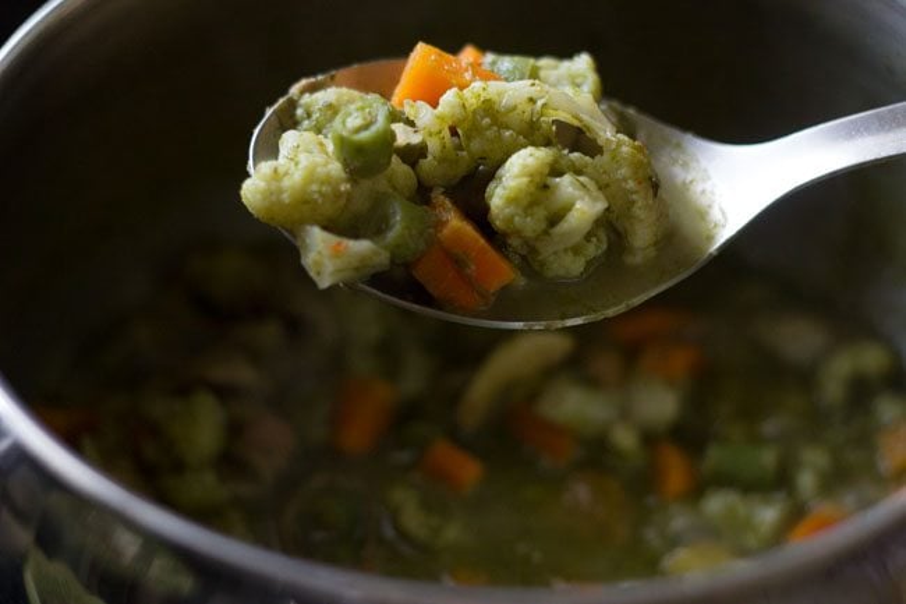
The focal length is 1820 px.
The cauliflower floret near (496, 124) appears at a camera distance of 29 cm.
